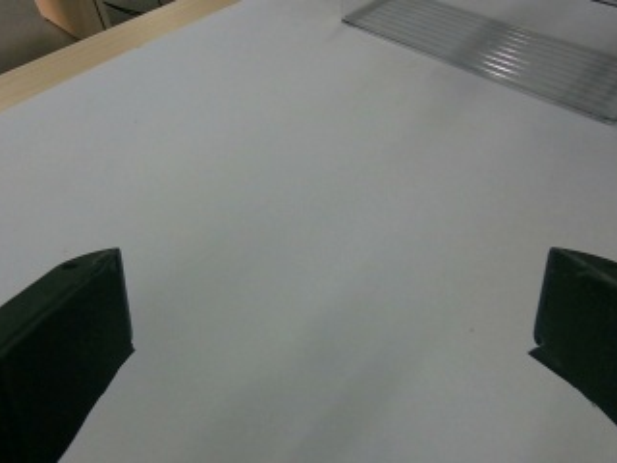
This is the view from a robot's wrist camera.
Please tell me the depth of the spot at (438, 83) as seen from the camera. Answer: 34.3 cm
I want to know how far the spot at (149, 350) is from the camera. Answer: 19.9 cm
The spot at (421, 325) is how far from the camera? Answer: 21.0 cm
